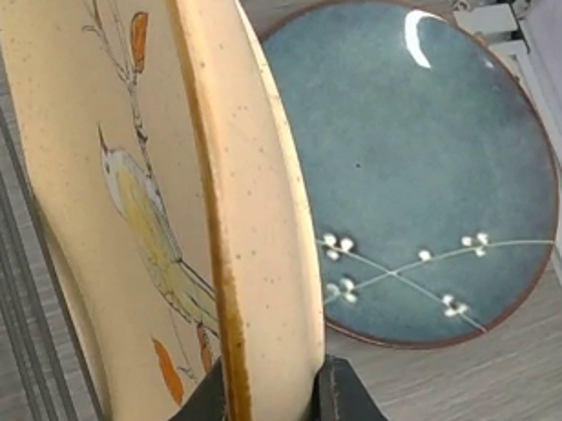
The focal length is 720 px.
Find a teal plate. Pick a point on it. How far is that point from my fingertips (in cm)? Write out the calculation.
Where the fingertips would meet: at (286, 377), depth ≈ 14.9 cm
Teal plate: at (426, 154), depth ≈ 43.3 cm
Forward = object depth - fingertip depth = 43.3 - 14.9 = 28.4 cm
Right of the fingertips ≈ 7.9 cm
Down from the fingertips ≈ -10.1 cm
Straight-line distance = √(forward² + right² + down²) = √(28.4² + 7.9² + (-10.1)²) = 31.2 cm
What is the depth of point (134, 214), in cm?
19.6
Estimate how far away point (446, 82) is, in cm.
44.4
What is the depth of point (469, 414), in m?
0.412
